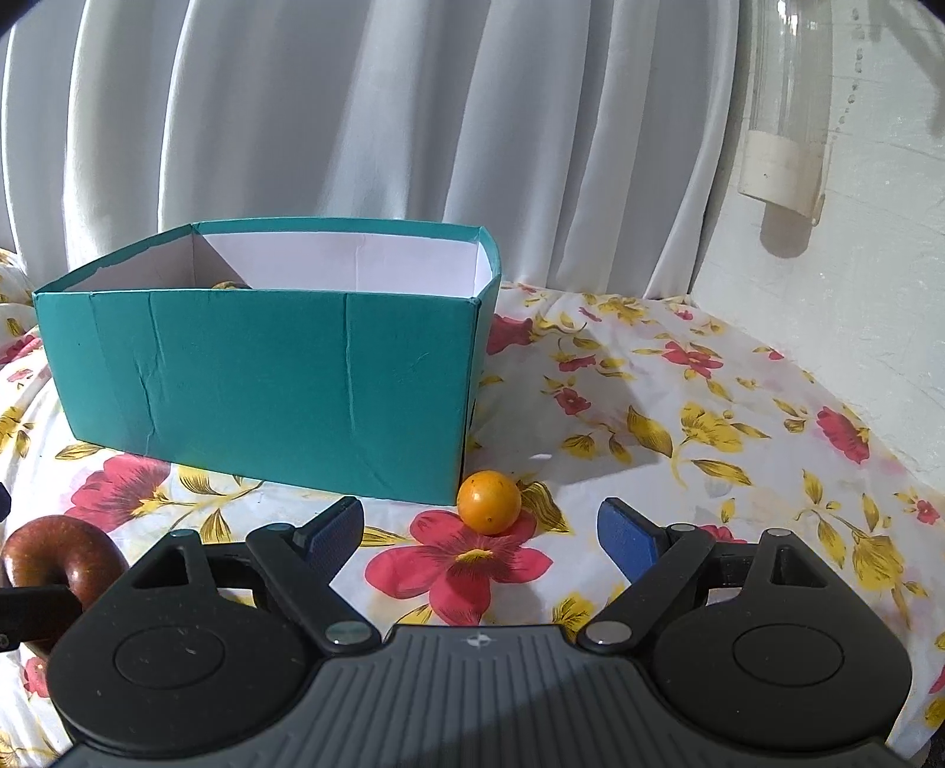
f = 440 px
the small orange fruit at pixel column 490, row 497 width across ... 1.2 inches
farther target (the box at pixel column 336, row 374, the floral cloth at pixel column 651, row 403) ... the floral cloth
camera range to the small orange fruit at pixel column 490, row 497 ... 7.7 inches
